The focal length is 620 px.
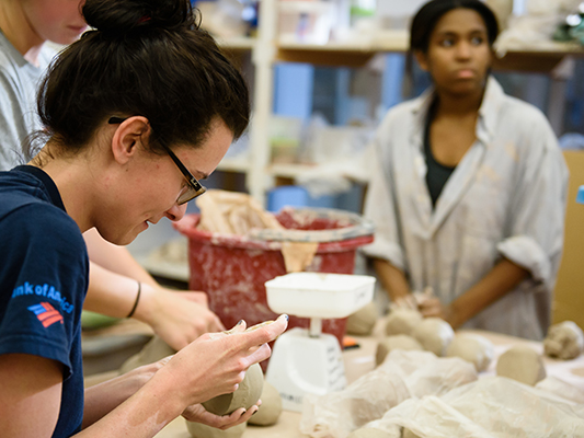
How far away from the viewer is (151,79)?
0.70 meters

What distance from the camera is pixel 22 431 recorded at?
1.99 feet

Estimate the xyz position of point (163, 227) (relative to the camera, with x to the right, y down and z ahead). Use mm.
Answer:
(-726, 47, 3543)

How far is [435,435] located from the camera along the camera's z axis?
90 cm

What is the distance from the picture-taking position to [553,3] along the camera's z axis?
2.26 meters

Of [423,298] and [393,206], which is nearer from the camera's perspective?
[423,298]

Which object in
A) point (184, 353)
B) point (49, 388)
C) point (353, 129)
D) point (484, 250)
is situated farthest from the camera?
point (353, 129)

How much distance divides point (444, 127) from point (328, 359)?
1271 mm

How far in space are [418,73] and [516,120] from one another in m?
1.17

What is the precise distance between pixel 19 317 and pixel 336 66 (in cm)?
268

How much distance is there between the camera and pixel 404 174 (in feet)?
6.88

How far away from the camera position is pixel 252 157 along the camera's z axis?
9.61 feet

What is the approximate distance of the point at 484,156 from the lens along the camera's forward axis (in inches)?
78.3

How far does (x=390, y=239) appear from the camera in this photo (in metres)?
2.07

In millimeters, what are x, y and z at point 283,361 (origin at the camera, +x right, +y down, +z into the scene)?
(-15, 253, 1100)

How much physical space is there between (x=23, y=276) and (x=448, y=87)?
171 centimetres

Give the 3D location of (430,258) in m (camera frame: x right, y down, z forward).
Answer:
(0.46, 0.13, 2.08)

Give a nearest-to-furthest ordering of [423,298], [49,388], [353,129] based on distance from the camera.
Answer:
[49,388] → [423,298] → [353,129]

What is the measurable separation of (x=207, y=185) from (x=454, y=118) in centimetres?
182

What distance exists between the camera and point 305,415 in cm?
99

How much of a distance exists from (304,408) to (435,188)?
1220mm

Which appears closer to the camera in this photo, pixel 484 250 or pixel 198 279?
pixel 198 279

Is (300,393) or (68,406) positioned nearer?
(68,406)
